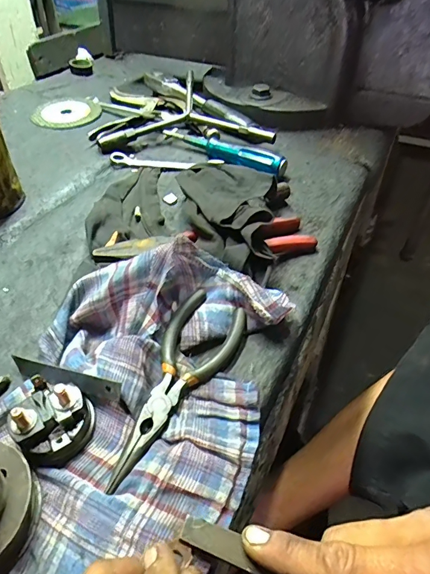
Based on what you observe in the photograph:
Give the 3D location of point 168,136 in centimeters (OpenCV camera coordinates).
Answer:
(-6.4, -20.5, 54.8)

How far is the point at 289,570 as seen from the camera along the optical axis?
19.1 centimetres

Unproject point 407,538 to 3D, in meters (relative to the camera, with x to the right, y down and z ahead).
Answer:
(0.091, 0.120, 0.190)

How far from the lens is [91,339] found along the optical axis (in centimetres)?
29.5

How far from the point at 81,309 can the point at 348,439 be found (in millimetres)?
357

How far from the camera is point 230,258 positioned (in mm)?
329

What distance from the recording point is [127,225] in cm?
39.3

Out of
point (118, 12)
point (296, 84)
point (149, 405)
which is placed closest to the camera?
point (149, 405)

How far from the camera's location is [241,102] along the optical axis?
57.9 centimetres

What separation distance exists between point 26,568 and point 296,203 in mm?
383

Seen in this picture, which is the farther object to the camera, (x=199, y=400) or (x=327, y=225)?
(x=327, y=225)

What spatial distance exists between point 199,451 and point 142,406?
0.161 ft

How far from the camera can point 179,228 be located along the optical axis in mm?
414

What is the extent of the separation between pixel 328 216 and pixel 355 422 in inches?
9.93

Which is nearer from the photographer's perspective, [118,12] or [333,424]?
[333,424]

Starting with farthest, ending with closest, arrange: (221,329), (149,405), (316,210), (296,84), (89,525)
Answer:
(296,84) > (316,210) > (221,329) > (149,405) > (89,525)

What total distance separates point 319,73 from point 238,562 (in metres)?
0.567

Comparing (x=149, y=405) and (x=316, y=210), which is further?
(x=316, y=210)

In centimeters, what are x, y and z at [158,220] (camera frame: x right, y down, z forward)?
(-5.8, -6.7, 40.7)

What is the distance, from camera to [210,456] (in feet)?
0.770

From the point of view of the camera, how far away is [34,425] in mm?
230

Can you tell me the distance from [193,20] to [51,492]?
643mm

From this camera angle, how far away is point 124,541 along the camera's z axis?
207 mm
